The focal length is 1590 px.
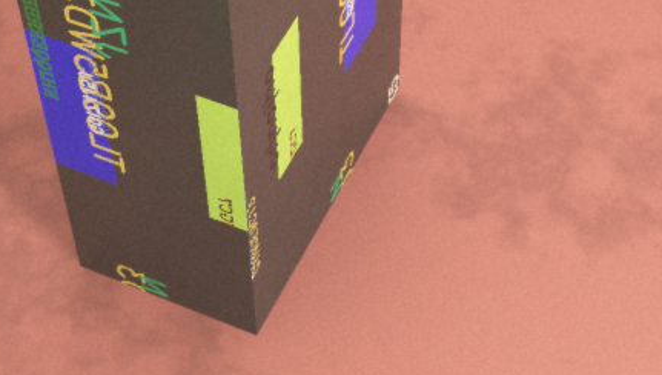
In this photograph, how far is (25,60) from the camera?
0.514 m

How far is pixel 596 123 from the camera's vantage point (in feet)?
1.626

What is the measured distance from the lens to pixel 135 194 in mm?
419

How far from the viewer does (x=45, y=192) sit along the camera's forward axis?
0.481m

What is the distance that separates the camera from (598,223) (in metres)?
0.473

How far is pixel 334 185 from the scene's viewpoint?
0.471 m

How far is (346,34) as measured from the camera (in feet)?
1.417

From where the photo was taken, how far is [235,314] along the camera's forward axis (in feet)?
1.458

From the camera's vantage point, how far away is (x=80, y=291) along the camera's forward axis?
1.507 ft
